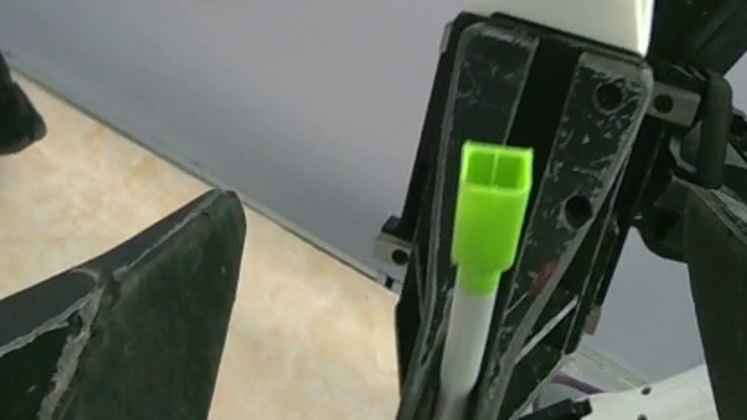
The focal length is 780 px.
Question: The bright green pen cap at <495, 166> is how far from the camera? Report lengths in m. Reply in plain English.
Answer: Depth: 0.15m.

